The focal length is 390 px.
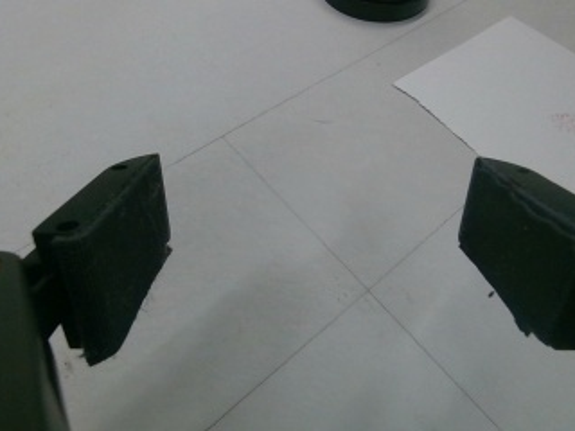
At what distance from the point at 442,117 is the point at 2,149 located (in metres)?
0.199

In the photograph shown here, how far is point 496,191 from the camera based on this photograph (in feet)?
0.285

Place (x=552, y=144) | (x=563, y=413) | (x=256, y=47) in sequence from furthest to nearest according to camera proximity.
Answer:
(x=256, y=47) → (x=552, y=144) → (x=563, y=413)

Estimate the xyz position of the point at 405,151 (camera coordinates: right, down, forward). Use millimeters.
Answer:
(53, -29, 176)

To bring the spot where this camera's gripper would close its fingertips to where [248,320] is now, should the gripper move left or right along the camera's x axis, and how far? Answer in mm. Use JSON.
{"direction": "left", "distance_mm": 19}

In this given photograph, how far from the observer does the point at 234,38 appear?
0.212 meters

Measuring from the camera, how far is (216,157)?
6.68 inches

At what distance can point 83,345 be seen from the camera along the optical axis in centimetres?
7.4

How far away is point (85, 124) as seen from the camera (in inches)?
6.92

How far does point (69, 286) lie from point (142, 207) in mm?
25

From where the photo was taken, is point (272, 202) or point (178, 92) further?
point (178, 92)

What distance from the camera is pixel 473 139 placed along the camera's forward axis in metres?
0.182

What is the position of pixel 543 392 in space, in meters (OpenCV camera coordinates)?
(0.084, 0.058, 0.127)

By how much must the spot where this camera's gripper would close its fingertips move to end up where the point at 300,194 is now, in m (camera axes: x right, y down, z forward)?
(0.000, -0.004, 0.054)

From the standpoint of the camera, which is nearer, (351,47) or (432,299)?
(432,299)

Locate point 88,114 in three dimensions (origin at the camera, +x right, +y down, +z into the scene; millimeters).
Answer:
(-91, -47, 179)

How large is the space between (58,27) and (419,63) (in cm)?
19.5

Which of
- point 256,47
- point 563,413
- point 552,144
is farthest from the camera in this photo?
point 256,47

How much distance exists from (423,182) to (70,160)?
0.151 metres

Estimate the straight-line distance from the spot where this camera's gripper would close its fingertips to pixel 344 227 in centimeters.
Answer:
5.1

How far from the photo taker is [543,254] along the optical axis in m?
0.074

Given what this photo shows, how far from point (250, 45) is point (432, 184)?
0.120m

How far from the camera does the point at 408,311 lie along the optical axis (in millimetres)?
139

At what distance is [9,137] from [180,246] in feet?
0.314

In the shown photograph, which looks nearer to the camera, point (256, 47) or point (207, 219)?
point (207, 219)

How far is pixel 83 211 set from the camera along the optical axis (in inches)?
2.94

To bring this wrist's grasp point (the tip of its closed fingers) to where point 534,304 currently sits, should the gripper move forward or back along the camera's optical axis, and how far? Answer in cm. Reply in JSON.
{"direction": "back", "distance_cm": 3.0}
